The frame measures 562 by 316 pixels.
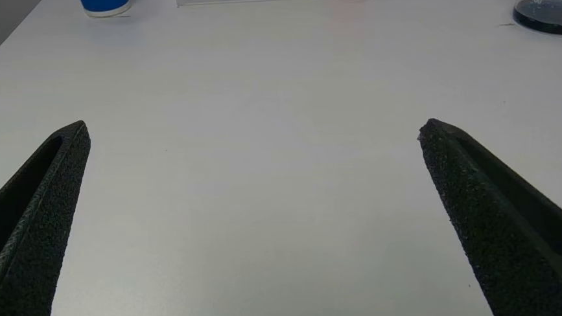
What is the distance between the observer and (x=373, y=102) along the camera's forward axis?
355 mm

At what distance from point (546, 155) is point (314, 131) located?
0.513ft

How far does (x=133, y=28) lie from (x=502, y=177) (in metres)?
0.455

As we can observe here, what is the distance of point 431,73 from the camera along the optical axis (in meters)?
0.388

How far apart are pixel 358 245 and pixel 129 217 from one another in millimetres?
142

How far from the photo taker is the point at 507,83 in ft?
1.228

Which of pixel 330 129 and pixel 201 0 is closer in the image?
pixel 330 129

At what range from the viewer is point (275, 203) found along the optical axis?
274mm

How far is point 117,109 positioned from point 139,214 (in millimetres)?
125

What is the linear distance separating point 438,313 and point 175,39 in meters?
0.357

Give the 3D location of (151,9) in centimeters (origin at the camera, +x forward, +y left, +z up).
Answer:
(50.3, 16.3, 18.7)

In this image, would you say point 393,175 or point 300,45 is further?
point 300,45

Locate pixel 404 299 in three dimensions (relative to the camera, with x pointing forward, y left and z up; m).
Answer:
(0.228, -0.062, -0.073)

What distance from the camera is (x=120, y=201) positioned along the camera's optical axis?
27.2 centimetres

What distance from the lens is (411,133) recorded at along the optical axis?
32.6 cm

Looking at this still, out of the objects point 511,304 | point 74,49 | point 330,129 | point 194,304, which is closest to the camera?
point 511,304

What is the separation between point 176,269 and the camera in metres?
0.235

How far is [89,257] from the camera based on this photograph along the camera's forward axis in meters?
0.239

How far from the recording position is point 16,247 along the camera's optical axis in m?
0.071

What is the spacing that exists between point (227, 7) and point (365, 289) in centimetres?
38.5

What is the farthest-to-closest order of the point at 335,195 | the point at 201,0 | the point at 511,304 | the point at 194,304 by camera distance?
the point at 201,0
the point at 335,195
the point at 194,304
the point at 511,304

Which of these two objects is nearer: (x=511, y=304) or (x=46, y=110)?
(x=511, y=304)

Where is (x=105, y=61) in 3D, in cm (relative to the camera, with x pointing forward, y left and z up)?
(40.7, 18.0, 9.9)
